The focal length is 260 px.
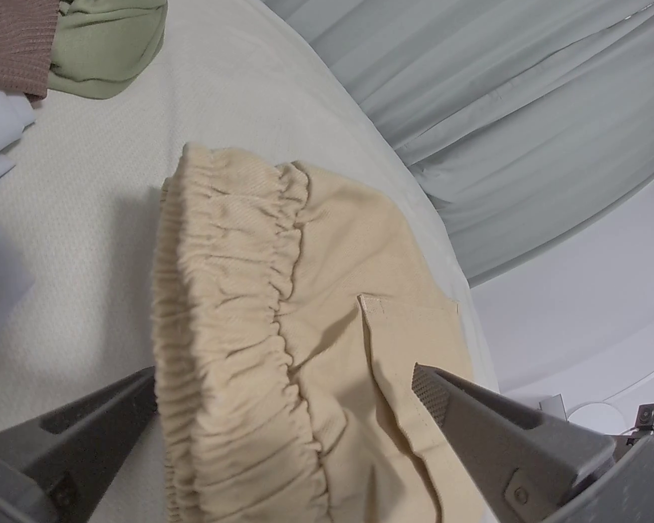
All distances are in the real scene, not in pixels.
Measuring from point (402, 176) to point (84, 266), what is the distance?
872 millimetres

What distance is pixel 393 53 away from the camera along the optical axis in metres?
0.856

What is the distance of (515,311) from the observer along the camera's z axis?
177.6 centimetres

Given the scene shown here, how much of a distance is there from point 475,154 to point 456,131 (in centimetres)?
18.7

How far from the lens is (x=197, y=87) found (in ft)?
0.474

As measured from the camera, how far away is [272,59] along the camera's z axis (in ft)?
1.010

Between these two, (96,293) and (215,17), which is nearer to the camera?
(96,293)

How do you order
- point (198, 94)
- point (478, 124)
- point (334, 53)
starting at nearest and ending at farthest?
point (198, 94), point (334, 53), point (478, 124)

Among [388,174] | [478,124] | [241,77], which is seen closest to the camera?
[241,77]

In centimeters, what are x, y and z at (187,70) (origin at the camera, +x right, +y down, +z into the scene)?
(-9.7, -13.9, 14.3)

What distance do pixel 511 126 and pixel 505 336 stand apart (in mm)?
1468

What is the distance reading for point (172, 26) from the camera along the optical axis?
0.145 m

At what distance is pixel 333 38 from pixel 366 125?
16.80 inches

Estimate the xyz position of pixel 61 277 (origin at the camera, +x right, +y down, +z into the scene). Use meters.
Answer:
(-0.080, 0.007, 0.055)

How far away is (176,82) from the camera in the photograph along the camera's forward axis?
130 millimetres

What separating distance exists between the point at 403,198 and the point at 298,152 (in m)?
0.420

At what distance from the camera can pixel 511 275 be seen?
1855 mm

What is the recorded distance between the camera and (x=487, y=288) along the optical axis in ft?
6.406

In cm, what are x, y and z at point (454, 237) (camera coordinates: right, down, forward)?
(84.6, -15.0, 165.8)

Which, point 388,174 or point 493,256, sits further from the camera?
point 493,256

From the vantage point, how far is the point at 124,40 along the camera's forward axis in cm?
8.0

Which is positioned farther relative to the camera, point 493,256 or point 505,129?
point 493,256

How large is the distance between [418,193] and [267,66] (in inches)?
34.04
